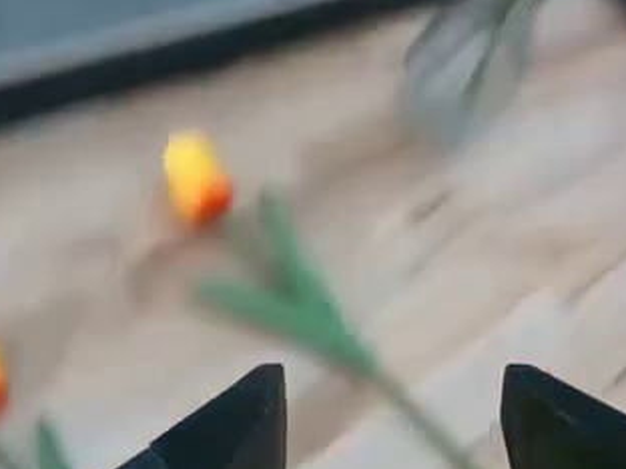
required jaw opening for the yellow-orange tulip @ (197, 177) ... 1.1 inches.
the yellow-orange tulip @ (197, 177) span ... 1.8 inches.
